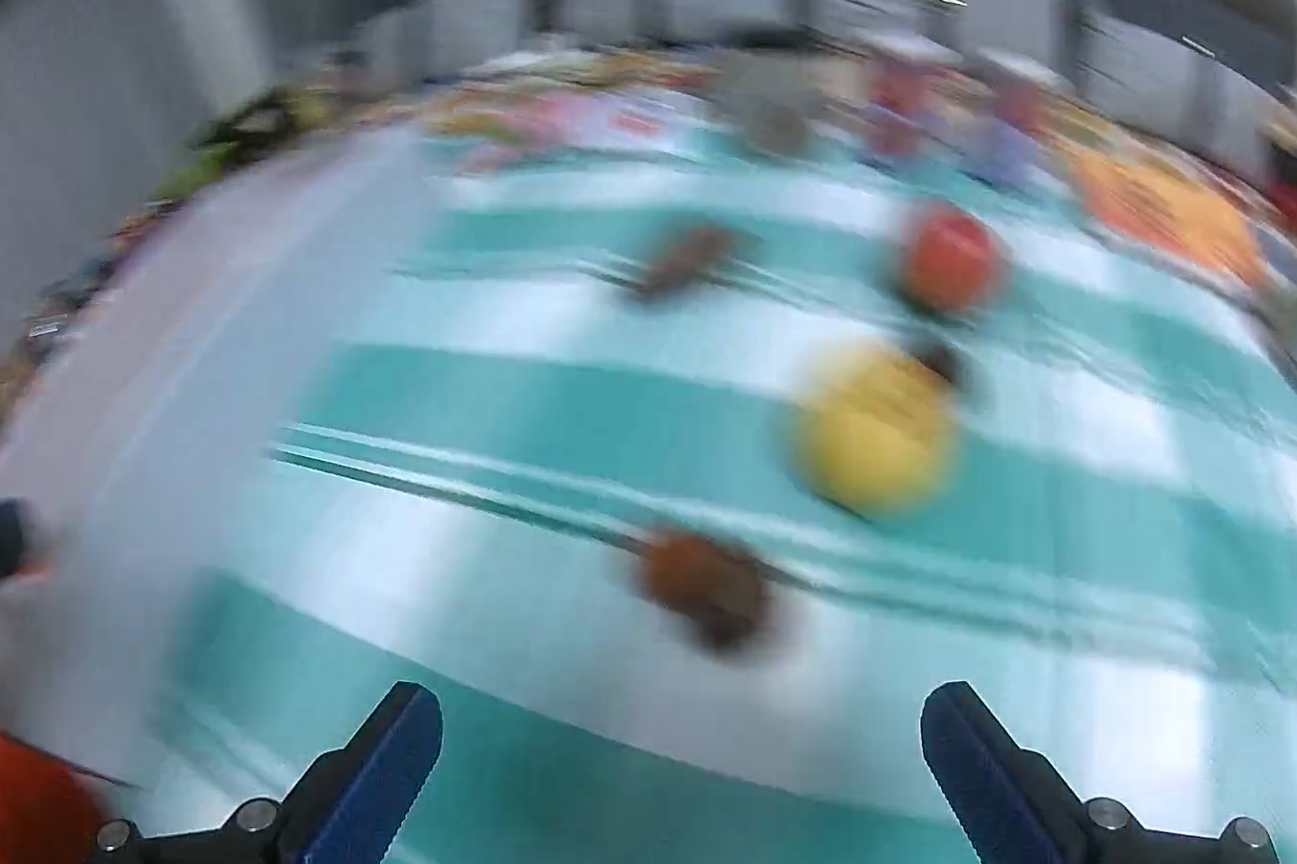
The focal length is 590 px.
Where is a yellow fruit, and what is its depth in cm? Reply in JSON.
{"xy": [872, 436], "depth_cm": 20.9}
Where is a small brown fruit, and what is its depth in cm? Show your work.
Position in the image: (703, 585)
Opposite edges: (652, 532), (764, 633)
Span in the image = sqrt((764 - 652)^2 + (633 - 532)^2) = 151 px
True span: about 5.3 cm
Distance = focal length * true span / span in the image = 590 * 5.3 / 151 = 20.7 cm
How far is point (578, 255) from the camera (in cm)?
36.7
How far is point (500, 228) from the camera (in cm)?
40.7
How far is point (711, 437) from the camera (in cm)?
26.8
